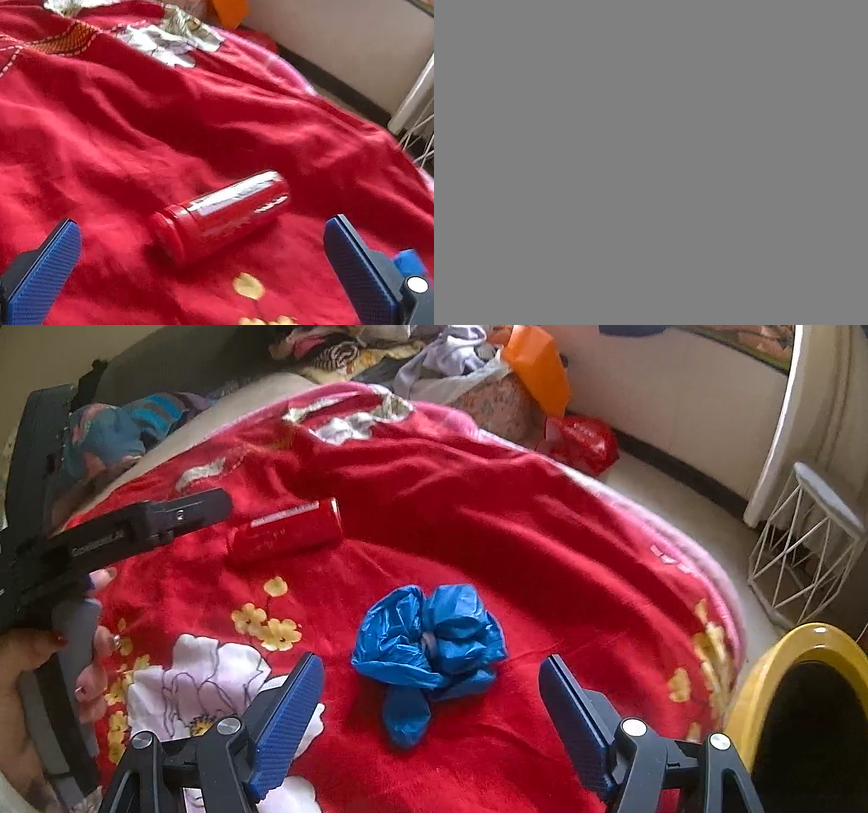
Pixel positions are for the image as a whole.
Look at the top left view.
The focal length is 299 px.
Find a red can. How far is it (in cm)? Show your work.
Location: (223, 218)
Endpoints: (210, 192), (230, 244)
Size in pixels = sqrt((230 - 210)**2 + (244 - 192)**2) = 56 px
Actual size ~ 3.2 cm
Distance from the camera = focal length * actual size / size in pixels = 299 * 3.2 / 56 = 17.1 cm
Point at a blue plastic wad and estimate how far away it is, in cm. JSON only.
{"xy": [405, 260], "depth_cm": 17.2}
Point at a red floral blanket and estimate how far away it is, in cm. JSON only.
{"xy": [15, 143], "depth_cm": 18.2}
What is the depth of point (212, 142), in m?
0.227
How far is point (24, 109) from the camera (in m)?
0.208
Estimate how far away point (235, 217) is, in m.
0.169
